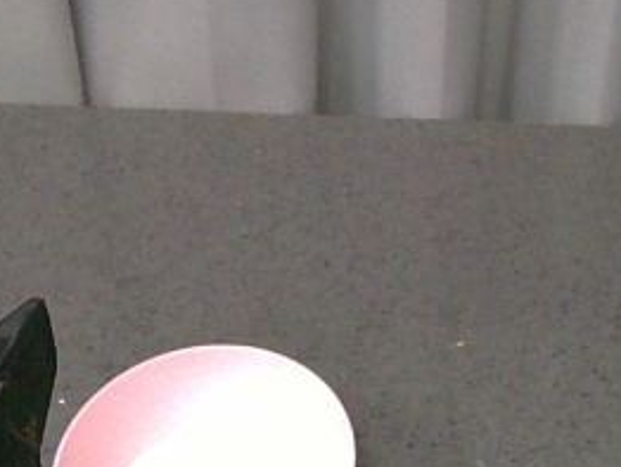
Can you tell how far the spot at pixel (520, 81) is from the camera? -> 71.5 cm
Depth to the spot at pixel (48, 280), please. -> 55.3 cm
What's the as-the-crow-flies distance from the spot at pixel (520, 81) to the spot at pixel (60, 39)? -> 34.6 cm
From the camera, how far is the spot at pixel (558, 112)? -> 71.0 cm
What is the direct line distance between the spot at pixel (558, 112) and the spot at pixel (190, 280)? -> 32.5 cm
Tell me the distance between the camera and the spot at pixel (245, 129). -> 67.5 cm
